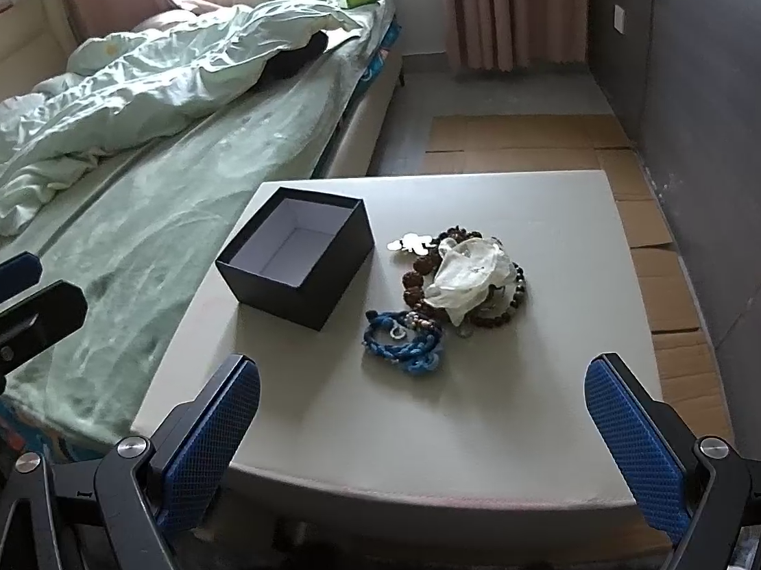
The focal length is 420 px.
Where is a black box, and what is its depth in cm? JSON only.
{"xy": [297, 254], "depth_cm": 42.0}
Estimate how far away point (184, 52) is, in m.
1.051
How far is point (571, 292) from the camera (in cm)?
33.9
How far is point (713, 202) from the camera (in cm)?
70.6
